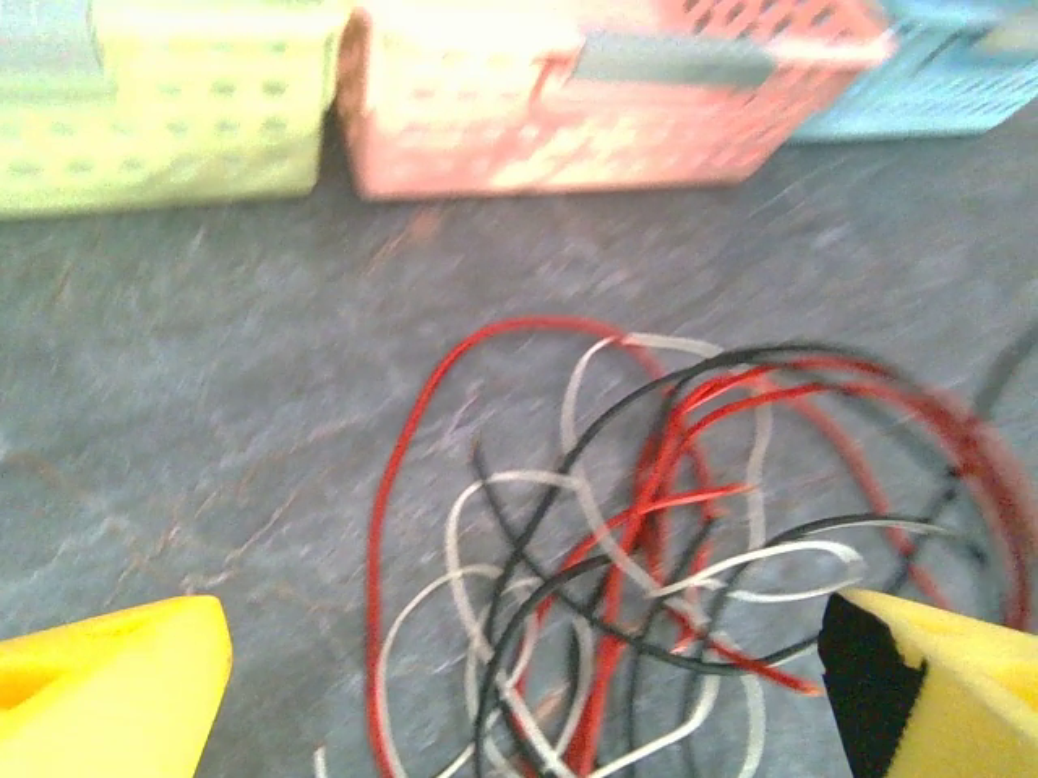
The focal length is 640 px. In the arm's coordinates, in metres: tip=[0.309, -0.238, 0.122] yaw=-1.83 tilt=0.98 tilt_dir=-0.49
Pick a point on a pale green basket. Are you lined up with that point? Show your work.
Pale green basket: at (203, 106)
Spot straight below the gripper: (408, 676)
Gap right in the image ~ -0.080 m
Gap up in the image ~ 0.150 m
Image right, in the arm's axes = (cos(yaw), sin(yaw)) = (cos(-1.83), sin(-1.83)) = (-0.256, -0.967)
Image up, in the arm's axes = (-sin(yaw), cos(yaw)) = (0.967, -0.256)
Move = gap right * image right + gap up * image up = -0.080 * (-0.256, -0.967) + 0.150 * (0.967, -0.256) = (0.166, 0.039) m
Goal = tip + move = (0.309, -0.238) + (0.166, 0.039) = (0.475, -0.199) m
Distance to move = sqrt(0.166**2 + 0.039**2) = 0.171 m
Lined up (within 0.02 m)? 0.171 >= 0.02, so no
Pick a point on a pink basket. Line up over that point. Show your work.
Pink basket: at (471, 96)
Spot straight below the gripper: (408, 676)
Gap right in the image ~ -0.002 m
Gap up in the image ~ 0.169 m
Image right, in the arm's axes = (cos(yaw), sin(yaw)) = (cos(-1.83), sin(-1.83)) = (-0.256, -0.967)
Image up, in the arm's axes = (-sin(yaw), cos(yaw)) = (0.967, -0.256)
Move = gap right * image right + gap up * image up = -0.002 * (-0.256, -0.967) + 0.169 * (0.967, -0.256) = (0.164, -0.041) m
Goal = tip + move = (0.309, -0.238) + (0.164, -0.041) = (0.473, -0.279) m
Distance to move = sqrt(0.164**2 + (-0.041)**2) = 0.169 m
Lined up already (within 0.02 m)? 0.169 >= 0.02, so no
